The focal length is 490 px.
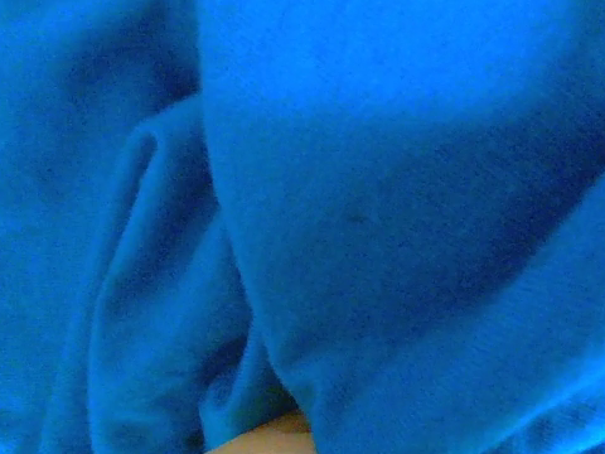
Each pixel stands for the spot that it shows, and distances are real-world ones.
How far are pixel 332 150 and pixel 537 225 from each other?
0.100ft

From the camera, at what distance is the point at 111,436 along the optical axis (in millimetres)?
92

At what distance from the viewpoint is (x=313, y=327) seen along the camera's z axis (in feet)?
0.233

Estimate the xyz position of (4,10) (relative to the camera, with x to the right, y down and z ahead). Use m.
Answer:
(-0.051, -0.037, 0.089)

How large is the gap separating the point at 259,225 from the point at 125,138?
0.040 m

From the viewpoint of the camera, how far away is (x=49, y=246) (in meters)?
0.099

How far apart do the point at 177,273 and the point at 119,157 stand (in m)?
0.025

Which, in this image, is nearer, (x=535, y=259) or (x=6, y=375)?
(x=535, y=259)

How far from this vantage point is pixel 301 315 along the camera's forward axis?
7.1 centimetres

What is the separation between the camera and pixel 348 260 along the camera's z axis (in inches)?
2.73

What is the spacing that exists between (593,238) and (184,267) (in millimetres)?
66

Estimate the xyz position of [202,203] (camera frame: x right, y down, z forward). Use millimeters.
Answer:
(-18, -4, 90)

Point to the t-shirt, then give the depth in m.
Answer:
(410,134), 0.069 m

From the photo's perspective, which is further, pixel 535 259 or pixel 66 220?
pixel 66 220

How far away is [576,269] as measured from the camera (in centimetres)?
5.9

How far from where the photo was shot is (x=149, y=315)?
0.090 m

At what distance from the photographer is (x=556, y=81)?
6.5 centimetres
